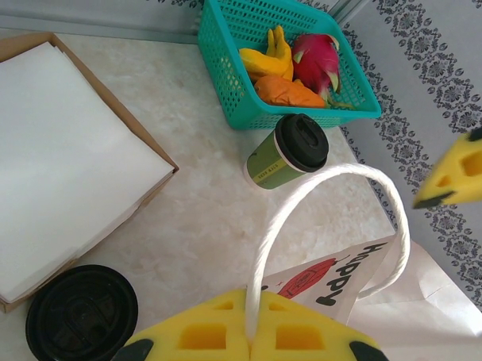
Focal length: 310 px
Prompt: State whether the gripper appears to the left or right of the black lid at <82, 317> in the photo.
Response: right

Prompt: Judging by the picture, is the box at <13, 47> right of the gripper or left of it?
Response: left

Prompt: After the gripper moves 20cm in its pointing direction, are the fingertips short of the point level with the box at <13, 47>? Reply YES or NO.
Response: YES

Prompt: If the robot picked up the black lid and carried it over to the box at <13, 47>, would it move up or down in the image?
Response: up

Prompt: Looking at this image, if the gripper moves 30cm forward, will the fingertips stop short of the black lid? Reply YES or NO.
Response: NO

